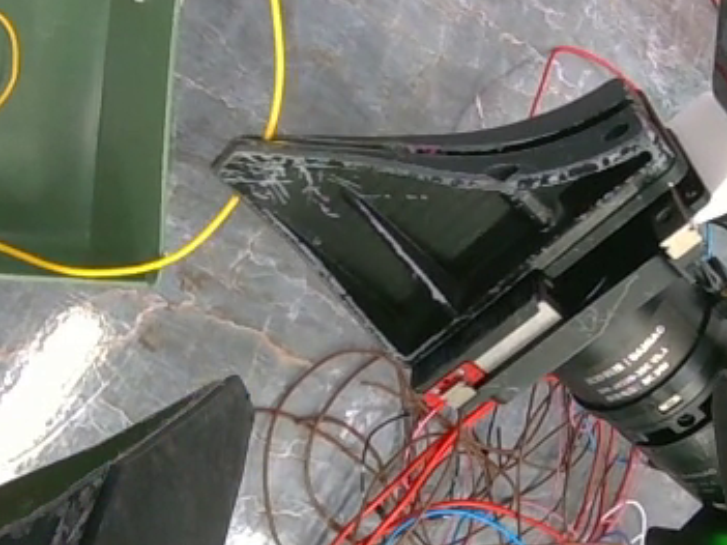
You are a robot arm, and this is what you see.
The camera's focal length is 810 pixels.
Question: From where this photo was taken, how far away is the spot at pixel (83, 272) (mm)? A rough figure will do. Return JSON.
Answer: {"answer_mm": 250}

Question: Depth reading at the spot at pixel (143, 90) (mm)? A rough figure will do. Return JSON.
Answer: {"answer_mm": 262}

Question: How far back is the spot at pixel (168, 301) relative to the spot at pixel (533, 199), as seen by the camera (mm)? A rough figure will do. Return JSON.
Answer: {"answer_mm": 112}

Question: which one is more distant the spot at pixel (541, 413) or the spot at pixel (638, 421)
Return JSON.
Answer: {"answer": "spot at pixel (541, 413)"}

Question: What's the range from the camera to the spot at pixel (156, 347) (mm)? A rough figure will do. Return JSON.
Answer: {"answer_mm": 326}

